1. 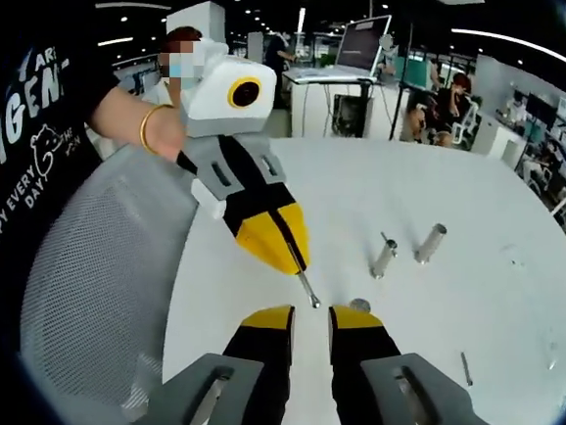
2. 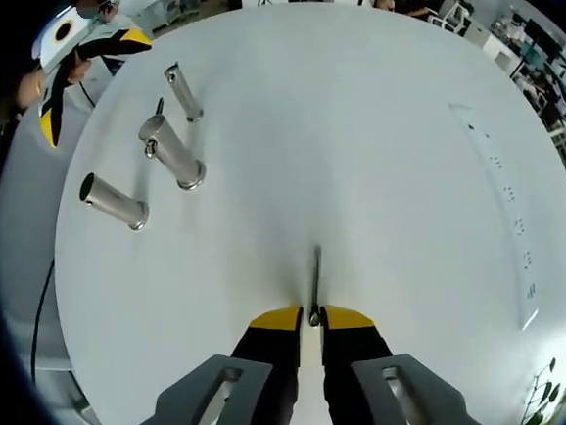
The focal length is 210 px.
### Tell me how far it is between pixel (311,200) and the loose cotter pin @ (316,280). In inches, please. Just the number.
2.2

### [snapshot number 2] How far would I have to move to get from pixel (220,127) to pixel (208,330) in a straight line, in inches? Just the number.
6.5

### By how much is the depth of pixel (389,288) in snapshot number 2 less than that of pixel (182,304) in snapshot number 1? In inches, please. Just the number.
4.0

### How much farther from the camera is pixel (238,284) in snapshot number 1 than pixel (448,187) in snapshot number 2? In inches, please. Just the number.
4.1

